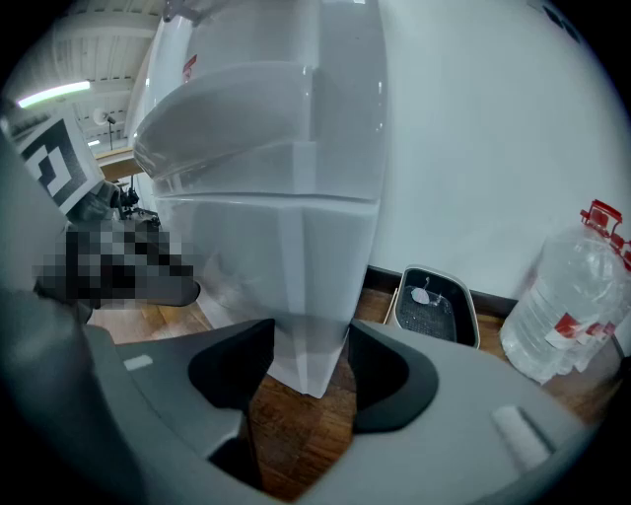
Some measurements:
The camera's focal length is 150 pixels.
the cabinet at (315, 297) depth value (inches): 3.0
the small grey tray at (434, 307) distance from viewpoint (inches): 11.2
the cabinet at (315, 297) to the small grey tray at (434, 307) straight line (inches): 14.6
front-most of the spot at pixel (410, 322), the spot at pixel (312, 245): spot at pixel (312, 245)
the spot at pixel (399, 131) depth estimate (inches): 10.9
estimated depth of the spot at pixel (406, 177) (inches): 12.7
